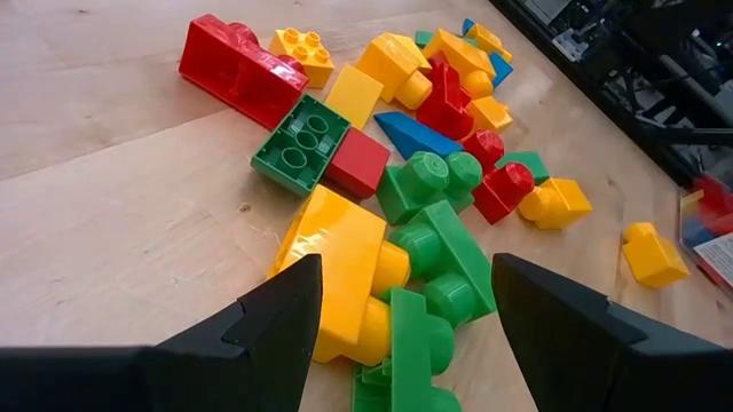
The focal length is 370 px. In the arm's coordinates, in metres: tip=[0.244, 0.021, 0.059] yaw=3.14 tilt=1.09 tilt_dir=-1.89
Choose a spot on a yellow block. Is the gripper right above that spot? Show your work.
Yellow block: pixel (338, 269)
Spot straight below the gripper: (337, 321)
Gap right in the picture ~ -0.001 m
Gap up in the picture ~ 0.021 m
Picture right, in the arm's axes = (cos(yaw), sin(yaw)) = (cos(3.14), sin(3.14)) = (-1.000, 0.002)
Picture up, in the arm's axes = (-sin(yaw), cos(yaw)) = (-0.002, -1.000)
Move = gap right * picture right + gap up * picture up = -0.001 * (-1.000, 0.002) + 0.021 * (-0.002, -1.000) = (0.001, -0.021) m
Target = tip + move = (0.244, 0.021) + (0.001, -0.021) = (0.245, 0.000) m
Length of the move = sqrt(0.001**2 + (-0.021)**2) = 0.021 m
Lined up (within 0.02 m)? 0.021 >= 0.02, so no
